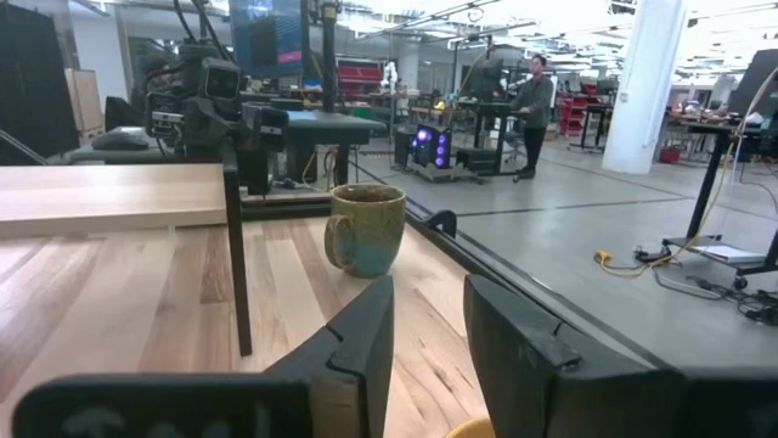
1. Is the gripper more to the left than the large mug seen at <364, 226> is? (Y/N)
N
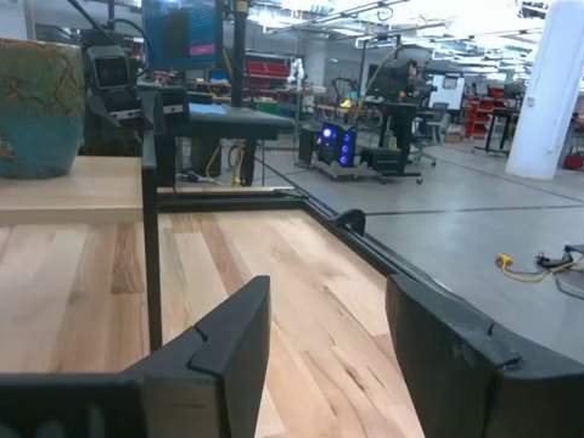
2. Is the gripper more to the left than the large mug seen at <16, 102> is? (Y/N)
N
